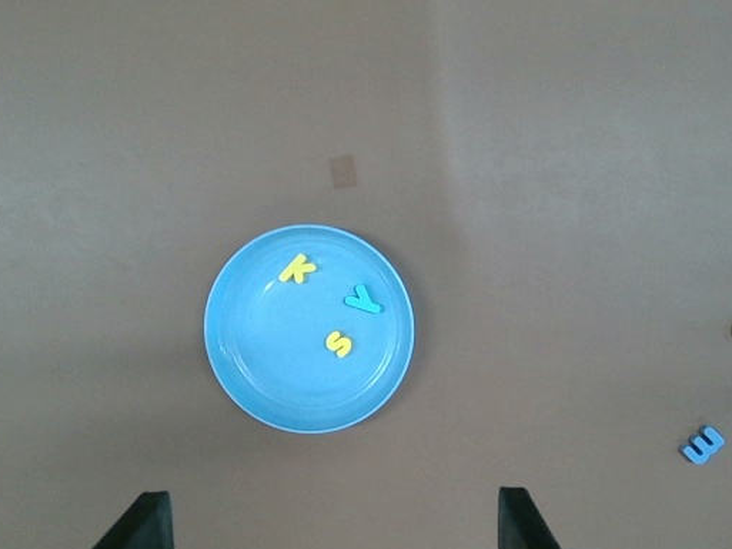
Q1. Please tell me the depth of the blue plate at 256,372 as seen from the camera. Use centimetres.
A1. 53.9 centimeters

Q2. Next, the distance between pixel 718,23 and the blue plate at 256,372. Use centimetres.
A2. 54.7 centimeters

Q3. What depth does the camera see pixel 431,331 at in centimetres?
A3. 53.7 centimeters

